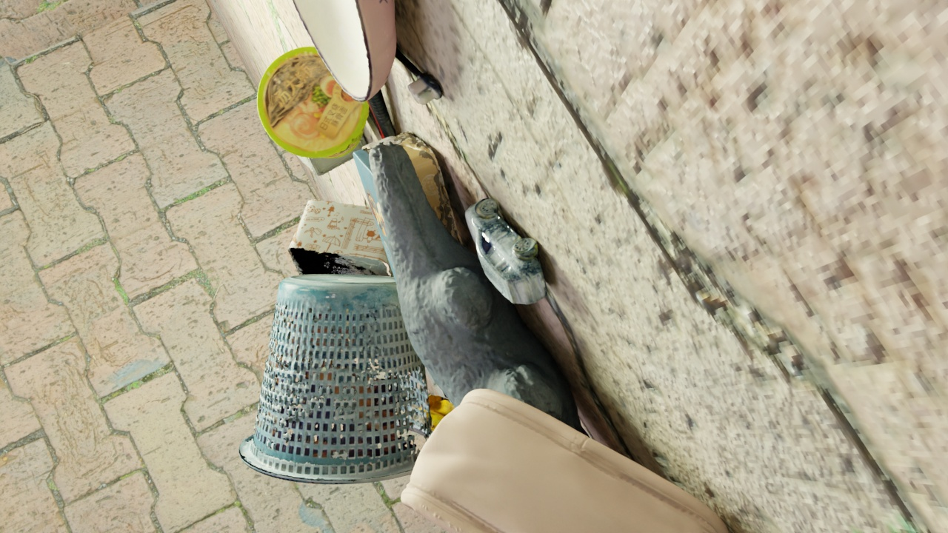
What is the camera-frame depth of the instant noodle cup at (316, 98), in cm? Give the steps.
Opposite edges: (268, 67), (349, 153)
True size across the view: about 12.9 cm
Size in pixels = sqrt((349 - 268)^2 + (153 - 67)^2) = 118 px
Focal length: about 680 px
Distance = focal length * true size / size in pixels = 680 * 12.9 / 118 = 74.3 cm
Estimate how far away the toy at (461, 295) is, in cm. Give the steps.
Opposite edges: (378, 144), (583, 432)
True size across the view: about 28.1 cm
Size in pixels = sqrt((583 - 378)^2 + (432 - 144)^2) = 354 px
Distance = focal length * true size / size in pixels = 680 * 28.1 / 354 = 54.0 cm
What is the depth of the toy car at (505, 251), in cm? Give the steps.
Opposite edges: (490, 198), (526, 304)
True size across the view: about 7.7 cm
Size in pixels = sqrt((526 - 490)^2 + (304 - 198)^2) = 112 px
Distance = focal length * true size / size in pixels = 680 * 7.7 / 112 = 46.8 cm
